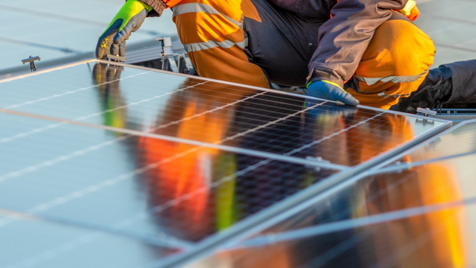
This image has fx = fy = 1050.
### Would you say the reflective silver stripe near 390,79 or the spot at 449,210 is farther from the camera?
I think the reflective silver stripe near 390,79.

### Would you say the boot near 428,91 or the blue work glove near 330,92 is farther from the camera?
I think the boot.

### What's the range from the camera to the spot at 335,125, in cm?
Around 255.8 cm.

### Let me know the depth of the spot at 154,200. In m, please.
Looks like 2.135 m.

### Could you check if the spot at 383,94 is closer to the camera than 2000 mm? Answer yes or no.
No.

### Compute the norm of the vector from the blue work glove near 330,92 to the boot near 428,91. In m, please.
It's about 0.686 m.

